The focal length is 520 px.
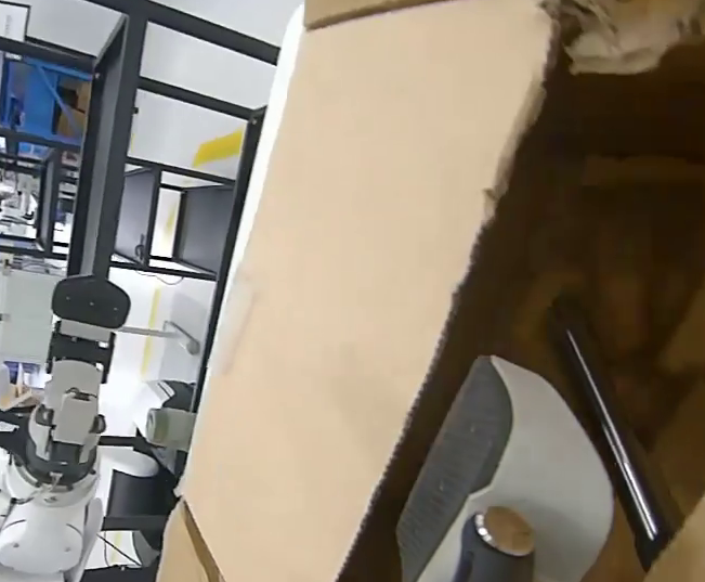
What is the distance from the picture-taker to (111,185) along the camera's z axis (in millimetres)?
701

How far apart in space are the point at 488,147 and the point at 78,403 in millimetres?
332

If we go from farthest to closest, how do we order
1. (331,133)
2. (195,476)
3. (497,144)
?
(195,476) → (331,133) → (497,144)

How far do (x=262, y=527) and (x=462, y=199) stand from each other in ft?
0.474

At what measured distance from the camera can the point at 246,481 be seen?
0.213 metres

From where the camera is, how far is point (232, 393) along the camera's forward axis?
23.2cm

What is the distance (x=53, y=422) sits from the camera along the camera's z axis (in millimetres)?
339

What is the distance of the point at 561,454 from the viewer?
0.296 feet

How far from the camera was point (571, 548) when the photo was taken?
0.086 metres

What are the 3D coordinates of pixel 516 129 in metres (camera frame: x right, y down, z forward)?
(0.036, -0.035, 0.136)

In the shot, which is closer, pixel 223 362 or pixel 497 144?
pixel 497 144

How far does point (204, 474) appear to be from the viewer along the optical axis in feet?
0.800

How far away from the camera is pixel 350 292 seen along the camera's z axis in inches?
6.99

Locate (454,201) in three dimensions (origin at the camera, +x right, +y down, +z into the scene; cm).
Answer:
(2.5, -2.1, 14.9)

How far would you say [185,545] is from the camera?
0.243 metres

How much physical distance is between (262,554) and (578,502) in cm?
15.0

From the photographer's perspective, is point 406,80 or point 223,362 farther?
point 223,362

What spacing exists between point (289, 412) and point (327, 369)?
0.028 meters

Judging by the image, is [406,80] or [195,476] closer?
[406,80]

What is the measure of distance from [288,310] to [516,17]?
117mm

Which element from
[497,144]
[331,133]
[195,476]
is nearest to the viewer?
[497,144]

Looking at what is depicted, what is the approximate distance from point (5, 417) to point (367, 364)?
1.141ft

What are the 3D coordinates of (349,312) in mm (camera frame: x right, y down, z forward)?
(-3, 10, 177)
